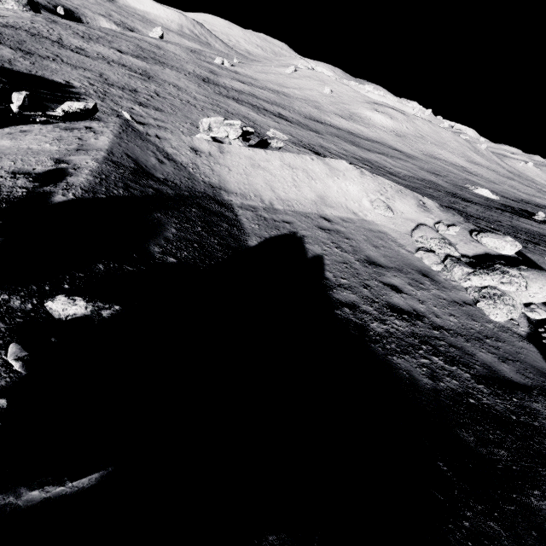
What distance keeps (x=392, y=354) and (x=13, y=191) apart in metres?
8.03

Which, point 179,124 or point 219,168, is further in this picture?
point 179,124

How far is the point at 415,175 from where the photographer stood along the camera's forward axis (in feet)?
171

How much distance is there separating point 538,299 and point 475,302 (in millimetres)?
1767

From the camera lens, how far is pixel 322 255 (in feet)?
25.7

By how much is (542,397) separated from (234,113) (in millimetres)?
52115

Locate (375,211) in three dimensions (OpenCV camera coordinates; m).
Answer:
(4.46, -2.68, 11.84)

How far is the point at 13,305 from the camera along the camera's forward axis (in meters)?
3.20

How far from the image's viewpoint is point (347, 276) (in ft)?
23.6

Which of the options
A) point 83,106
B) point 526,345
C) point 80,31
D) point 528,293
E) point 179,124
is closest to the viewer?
point 526,345

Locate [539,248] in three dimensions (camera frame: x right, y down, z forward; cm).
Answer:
(2400, -219, 2458)

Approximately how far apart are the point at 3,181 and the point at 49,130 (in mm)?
4657

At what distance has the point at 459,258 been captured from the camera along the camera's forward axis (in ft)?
31.4

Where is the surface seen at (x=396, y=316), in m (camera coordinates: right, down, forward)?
(2.81, 1.00, 6.22)

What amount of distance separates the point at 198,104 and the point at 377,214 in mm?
43458

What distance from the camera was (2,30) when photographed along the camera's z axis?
42.4 m

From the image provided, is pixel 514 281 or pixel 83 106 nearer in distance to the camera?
pixel 514 281

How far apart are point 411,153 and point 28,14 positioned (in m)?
102

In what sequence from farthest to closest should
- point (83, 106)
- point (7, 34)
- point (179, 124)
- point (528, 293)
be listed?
point (7, 34)
point (179, 124)
point (83, 106)
point (528, 293)

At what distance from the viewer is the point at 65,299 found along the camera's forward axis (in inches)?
135

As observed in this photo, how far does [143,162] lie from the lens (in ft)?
27.6

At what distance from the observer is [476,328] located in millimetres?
6691

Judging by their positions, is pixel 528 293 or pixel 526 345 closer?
pixel 526 345
